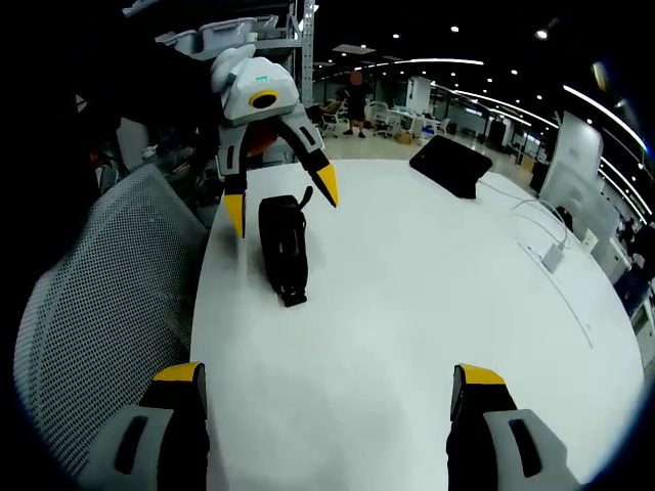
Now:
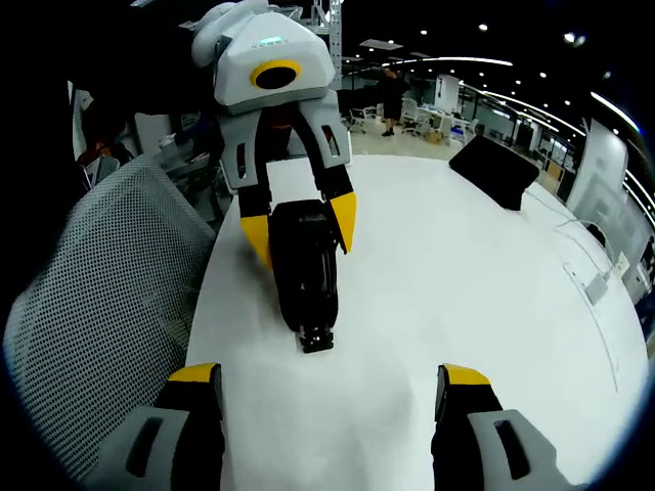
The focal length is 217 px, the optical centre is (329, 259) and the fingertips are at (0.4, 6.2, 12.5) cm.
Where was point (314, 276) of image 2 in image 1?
[288, 242]
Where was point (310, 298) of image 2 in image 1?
[288, 263]
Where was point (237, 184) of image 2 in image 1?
[226, 172]
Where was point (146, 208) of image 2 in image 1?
[153, 209]
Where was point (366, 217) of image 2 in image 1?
[333, 210]
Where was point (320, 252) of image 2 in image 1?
[292, 228]
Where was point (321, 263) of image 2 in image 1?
[295, 235]
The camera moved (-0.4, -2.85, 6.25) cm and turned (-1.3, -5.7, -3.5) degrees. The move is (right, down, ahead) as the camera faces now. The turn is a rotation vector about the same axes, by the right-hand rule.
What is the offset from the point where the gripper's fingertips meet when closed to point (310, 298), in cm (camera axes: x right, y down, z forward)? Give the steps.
In image 1: (288, 263)
Lens distortion: small
With the camera's turn undone = (288, 263) rotated by (1.3, 5.7, 3.5) degrees = (310, 256)
Parallax in y = 256 - 298 = -42 px
Pixels from centre = 256 - 259 = -3 px
Depth = (focal length * move down - pixels from centre * move ahead) / parallax = (217 * (-2.85) - (-3) * 6.25) / (-42) = (-618.45 - (-18.75)) / (-42) = -599.7 / (-42) = 14.3 cm
Right of the camera = (x - centre x) * depth / focal length = (310 - 329) * 14.3 / 217 = -1.3 cm
Down from the camera = (y - centre y) * depth / focal length = (298 - 259) * 14.3 / 217 = 2.6 cm
From the fingertips = (right, down, depth) - fingertips = (-1.3, 2.6, 14.3) - (0.4, 6.2, 12.5) = (-1.7, -3.6, 1.8) cm
Between the fingers? no
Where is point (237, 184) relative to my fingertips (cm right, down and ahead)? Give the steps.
In image 1: (226, 172)
Lens distortion: too large to triangulate
Depth ≈ 14.2 cm
Right of the camera ≈ -6.7 cm
Down from the camera ≈ -5.5 cm
From the fingertips = (right, down, depth) - fingertips = (-6.7, -5.5, 14.2) - (0.4, 6.2, 12.5) = (-7.1, -11.7, 1.7) cm
Between the fingers? no
